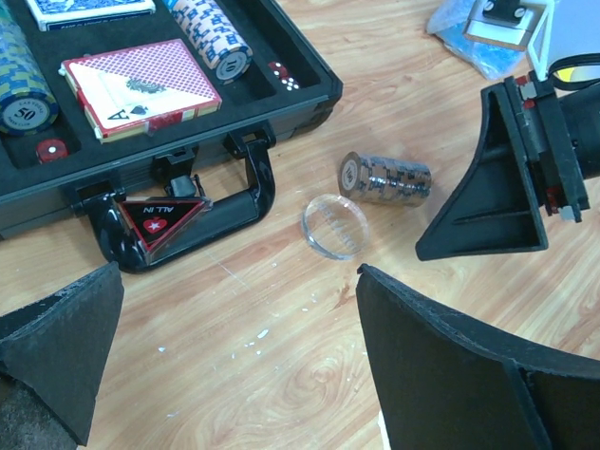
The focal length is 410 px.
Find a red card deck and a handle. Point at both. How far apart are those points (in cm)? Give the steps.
Red card deck: at (142, 88), depth ~ 28.0 cm
Handle: at (240, 210), depth ~ 30.1 cm
Gap across the image ~ 10.6 cm
Depth gap = 30.1 - 28.0 = 2.1 cm
Straight-line distance = sqrt(gap across the image**2 + depth gap**2) = sqrt(10.6**2 + 2.1**2) = 10.8 cm
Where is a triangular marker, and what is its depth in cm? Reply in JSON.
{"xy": [157, 216], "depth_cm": 27.1}
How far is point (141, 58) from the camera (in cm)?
29.2
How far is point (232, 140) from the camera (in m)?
0.297
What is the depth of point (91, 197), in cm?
25.3
